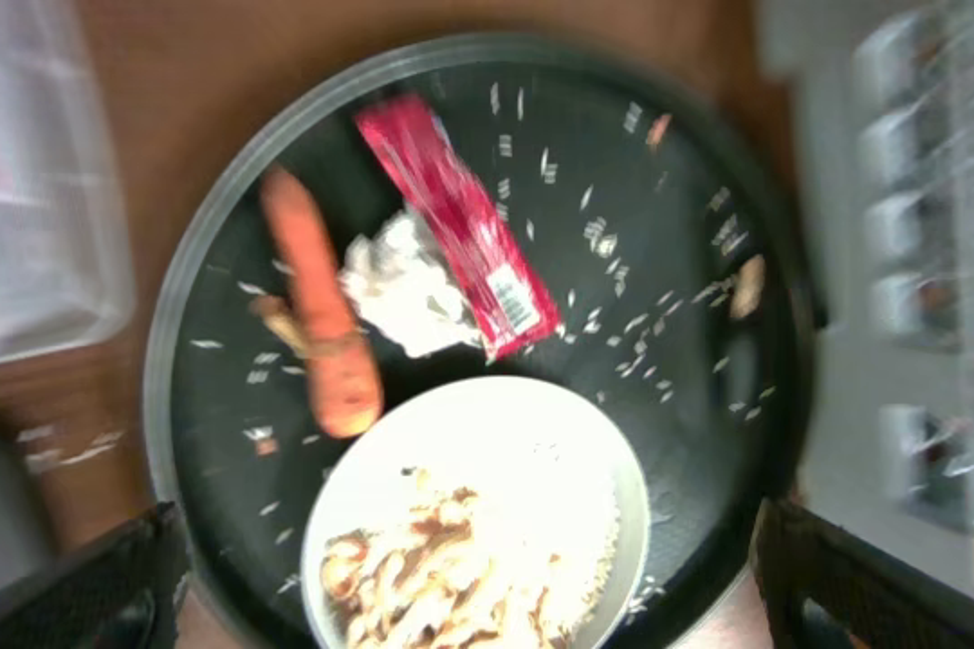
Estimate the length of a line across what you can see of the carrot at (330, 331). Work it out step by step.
Physical size ≈ 12.0 cm
Edges: (293, 177), (356, 435)
Size in the image = √((356 − 293)² + (435 − 177)²) = 266 px
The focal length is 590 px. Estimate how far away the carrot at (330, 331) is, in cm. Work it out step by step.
Distance = focal length × physical size ÷ size in the image = 590 × 12.0 ÷ 266 = 26.6 cm
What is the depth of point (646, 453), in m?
0.345
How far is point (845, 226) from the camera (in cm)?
31.5
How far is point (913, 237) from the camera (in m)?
0.293
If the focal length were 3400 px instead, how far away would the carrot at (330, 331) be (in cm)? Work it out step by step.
Distance = focal length × physical size ÷ size in the image = 3400 × 12.0 ÷ 266 = 153.4 cm
